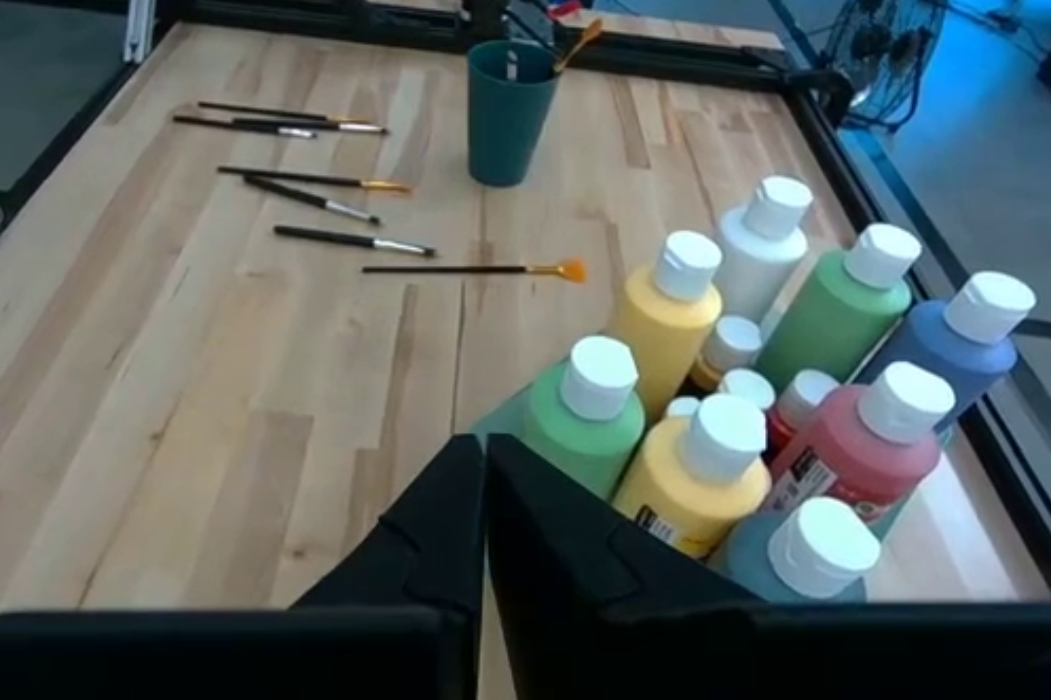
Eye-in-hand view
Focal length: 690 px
narrower than 0.03 m, the cup? Reply YES or NO.
=> NO
Can you measure the cup located at (508, 102) to the orange-tipped brush located at (569, 269), in m? A rough figure will do.
=> 0.15 m
In this picture, how far from the camera is the cup, in m? A rough figure will do.
=> 0.56 m
